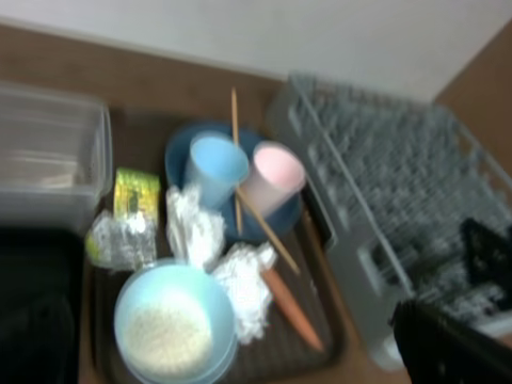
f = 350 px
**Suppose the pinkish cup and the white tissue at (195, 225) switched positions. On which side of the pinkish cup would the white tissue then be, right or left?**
Right

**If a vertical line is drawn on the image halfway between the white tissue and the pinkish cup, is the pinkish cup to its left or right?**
Right

